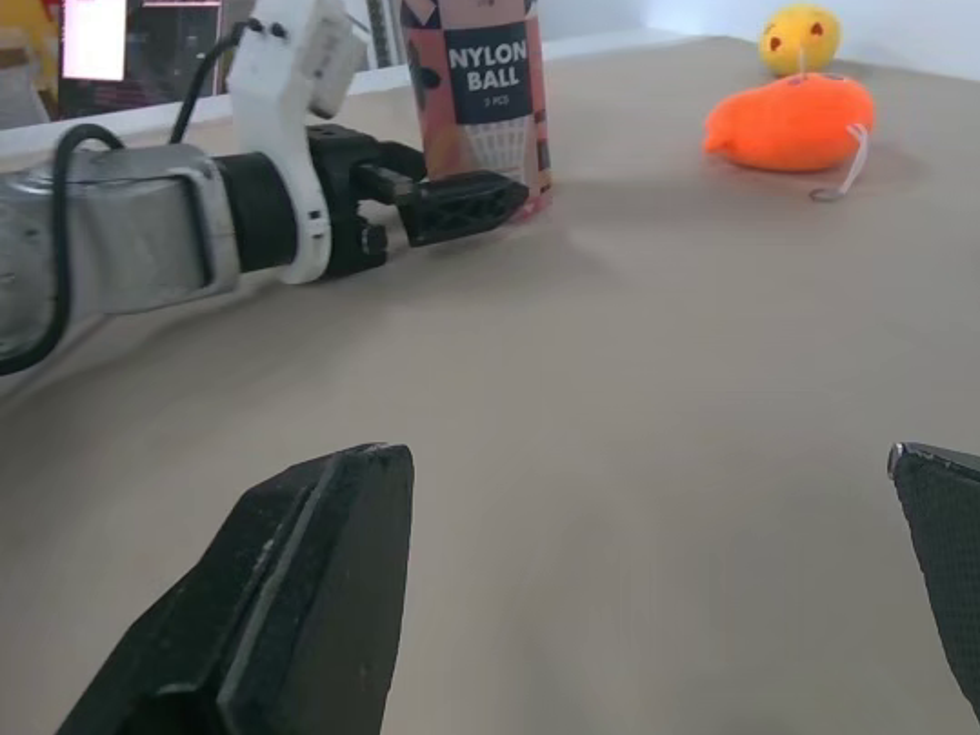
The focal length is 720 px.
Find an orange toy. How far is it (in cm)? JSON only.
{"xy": [806, 122], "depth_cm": 40.2}
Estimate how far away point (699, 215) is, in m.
0.376
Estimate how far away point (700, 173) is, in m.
0.429
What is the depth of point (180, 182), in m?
0.281
